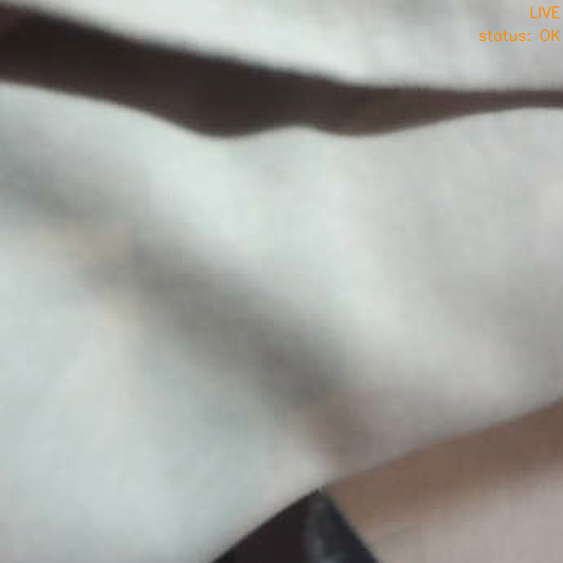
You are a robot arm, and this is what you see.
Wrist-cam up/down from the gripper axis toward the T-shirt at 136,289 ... Up.
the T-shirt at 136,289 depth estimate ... 0.091 m.
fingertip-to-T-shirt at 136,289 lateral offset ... Right by 0.003 m.
